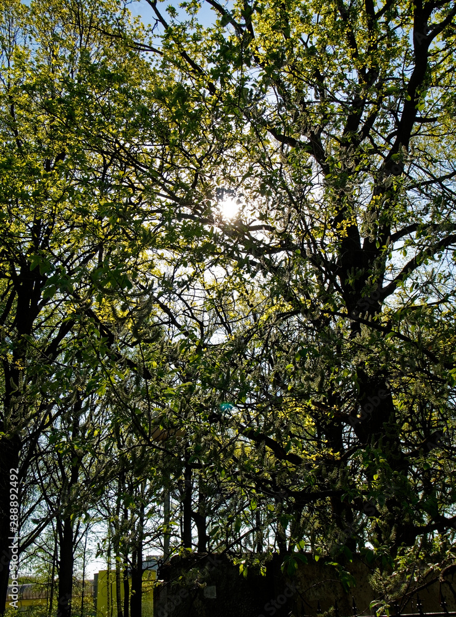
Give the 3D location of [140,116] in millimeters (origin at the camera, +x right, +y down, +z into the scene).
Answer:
(-1085, -2372, 5387)

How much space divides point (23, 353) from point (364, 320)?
3.41 meters

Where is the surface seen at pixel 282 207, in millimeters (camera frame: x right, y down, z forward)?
(510, -953, 4086)

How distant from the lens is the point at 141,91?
6000 mm

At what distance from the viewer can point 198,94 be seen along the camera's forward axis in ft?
16.3

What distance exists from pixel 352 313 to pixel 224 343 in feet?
3.98

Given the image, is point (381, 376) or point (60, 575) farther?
point (60, 575)

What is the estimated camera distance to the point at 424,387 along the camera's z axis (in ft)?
11.6

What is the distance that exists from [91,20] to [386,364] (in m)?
8.97

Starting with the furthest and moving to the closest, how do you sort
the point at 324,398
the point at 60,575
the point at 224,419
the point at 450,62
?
the point at 60,575, the point at 450,62, the point at 324,398, the point at 224,419

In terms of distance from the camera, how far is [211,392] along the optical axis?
3.77 meters

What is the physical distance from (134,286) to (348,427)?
4.82 metres

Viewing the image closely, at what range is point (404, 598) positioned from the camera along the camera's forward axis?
3281 millimetres

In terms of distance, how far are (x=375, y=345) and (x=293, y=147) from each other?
2.50 meters

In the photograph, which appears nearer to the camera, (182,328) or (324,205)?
(182,328)

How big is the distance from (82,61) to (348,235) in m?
4.47

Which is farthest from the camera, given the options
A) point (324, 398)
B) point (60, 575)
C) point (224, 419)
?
point (60, 575)

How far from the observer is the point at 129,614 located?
11.1m

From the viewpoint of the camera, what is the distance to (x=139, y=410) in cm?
343

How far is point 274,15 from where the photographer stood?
6.99 metres

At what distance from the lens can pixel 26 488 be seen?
871cm

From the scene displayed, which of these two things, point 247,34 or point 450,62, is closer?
point 247,34

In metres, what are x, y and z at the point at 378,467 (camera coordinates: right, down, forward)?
(1.08, 1.14, 3.12)
